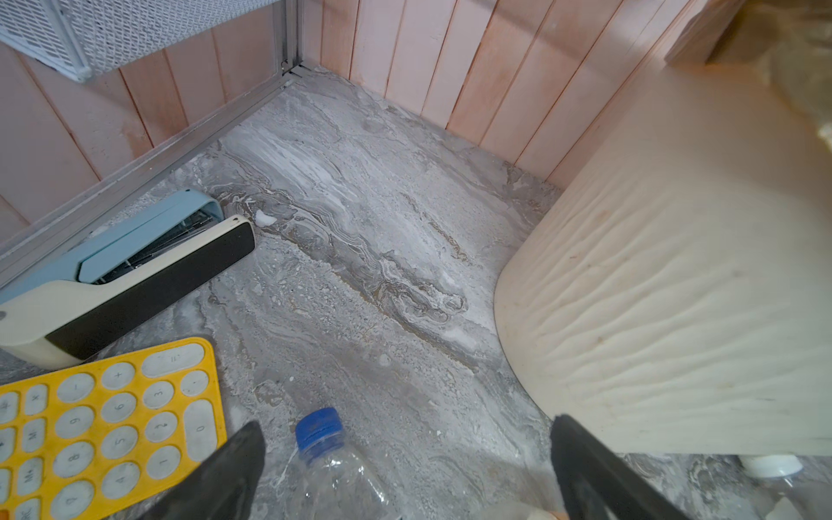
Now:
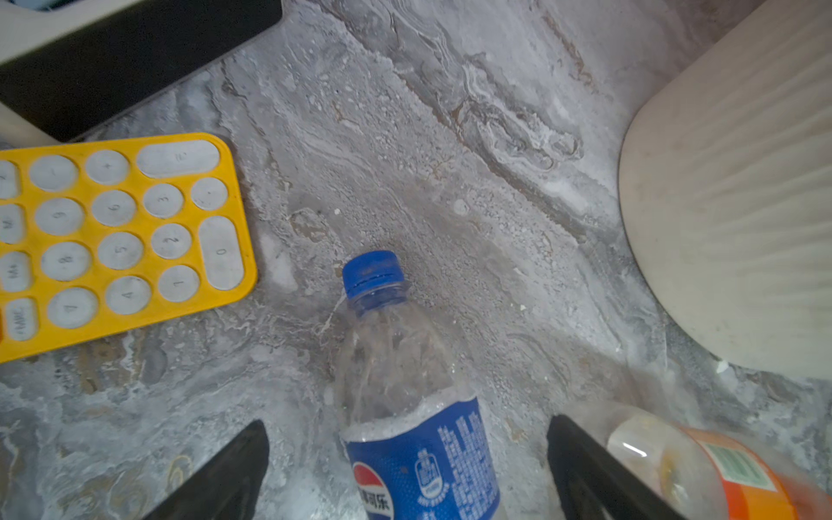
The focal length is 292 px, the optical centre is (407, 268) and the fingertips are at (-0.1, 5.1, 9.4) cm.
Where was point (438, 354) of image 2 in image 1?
[369, 488]
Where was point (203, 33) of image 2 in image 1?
[200, 271]
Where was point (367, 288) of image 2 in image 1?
[314, 441]
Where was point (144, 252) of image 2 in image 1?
[138, 440]
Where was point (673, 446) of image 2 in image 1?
out of view
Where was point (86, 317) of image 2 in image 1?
[82, 507]
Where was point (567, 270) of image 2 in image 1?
[468, 396]
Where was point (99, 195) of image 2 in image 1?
[109, 399]
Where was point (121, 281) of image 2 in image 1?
[116, 468]
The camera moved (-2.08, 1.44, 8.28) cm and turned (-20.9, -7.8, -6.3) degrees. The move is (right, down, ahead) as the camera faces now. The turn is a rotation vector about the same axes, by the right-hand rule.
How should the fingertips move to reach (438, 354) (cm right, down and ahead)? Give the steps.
Match in image 1: (369, 488)
Lens distortion: small
Corrected for the turn = (369, 488) rotated by (20.9, 7.8, 6.3) degrees = (398, 349)
Shift in x = 398 - 438 = -40 px
Pixels from centre = 398 - 407 = -9 px
Depth = (focal length * move right - pixels from centre * move ahead) / shift = (292 * (-2.08) - (-9) * 8.28) / (-40) = (-607.36 - (-74.52)) / (-40) = -532.84 / (-40) = 13.3 cm
Right of the camera ~ 1.4 cm
Down from the camera ~ 3.7 cm
Offset = (right, down, depth) - fingertips = (1.4, 3.7, 13.3) - (-0.1, 5.1, 9.4) = (1.5, -1.4, 3.9) cm
Between the fingers? no
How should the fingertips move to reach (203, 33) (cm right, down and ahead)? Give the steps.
Match in image 1: (200, 271)
Lens distortion: small, but non-square pixels can throw off triangulation
Estimated depth ~ 15.4 cm
Right of the camera ~ -10.7 cm
Down from the camera ~ -11.6 cm
Offset = (right, down, depth) - fingertips = (-10.7, -11.6, 15.4) - (-0.1, 5.1, 9.4) = (-10.6, -16.7, 6.0) cm
Between the fingers? no
